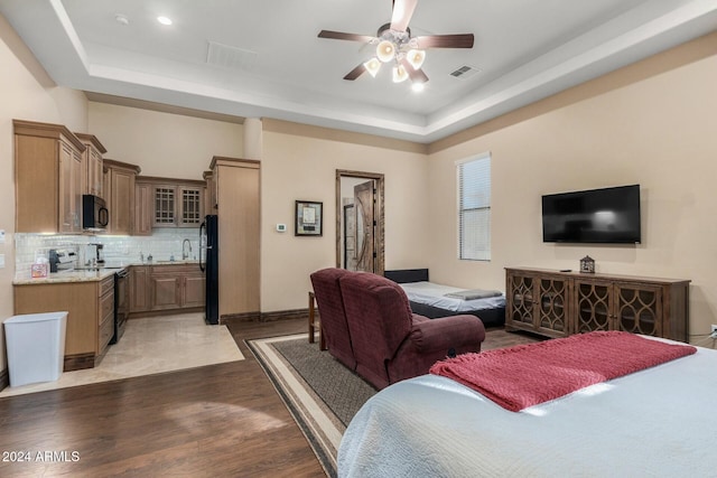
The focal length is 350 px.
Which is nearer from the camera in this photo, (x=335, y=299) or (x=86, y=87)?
(x=335, y=299)

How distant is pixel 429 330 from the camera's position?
8.33ft

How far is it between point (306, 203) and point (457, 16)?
11.0 ft

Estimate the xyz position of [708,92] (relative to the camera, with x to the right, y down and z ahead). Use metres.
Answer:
(3.31, -1.39, 3.29)

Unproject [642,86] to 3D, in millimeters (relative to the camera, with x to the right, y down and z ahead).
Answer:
(3065, -1644, 3748)

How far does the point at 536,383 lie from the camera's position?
1259 mm

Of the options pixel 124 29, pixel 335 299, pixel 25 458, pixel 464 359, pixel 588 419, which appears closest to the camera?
pixel 588 419

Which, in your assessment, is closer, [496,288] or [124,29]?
[124,29]

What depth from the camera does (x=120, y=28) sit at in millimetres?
3781

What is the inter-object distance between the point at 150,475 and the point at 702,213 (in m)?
4.89

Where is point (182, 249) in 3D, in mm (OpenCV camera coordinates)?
(-3350, 191, 6594)

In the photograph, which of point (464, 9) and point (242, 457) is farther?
point (464, 9)

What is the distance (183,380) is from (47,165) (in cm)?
243

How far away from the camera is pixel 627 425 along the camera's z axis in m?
1.01

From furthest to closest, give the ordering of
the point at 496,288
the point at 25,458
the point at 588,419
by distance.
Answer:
the point at 496,288
the point at 25,458
the point at 588,419

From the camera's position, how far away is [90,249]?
545cm

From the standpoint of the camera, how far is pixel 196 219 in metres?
6.47

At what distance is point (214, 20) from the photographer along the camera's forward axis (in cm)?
367

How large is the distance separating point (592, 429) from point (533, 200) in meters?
4.44

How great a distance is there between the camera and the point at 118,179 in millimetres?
5578

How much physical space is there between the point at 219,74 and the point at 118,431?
4.27 metres

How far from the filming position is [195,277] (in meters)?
6.07

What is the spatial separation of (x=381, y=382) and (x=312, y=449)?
2.61 ft
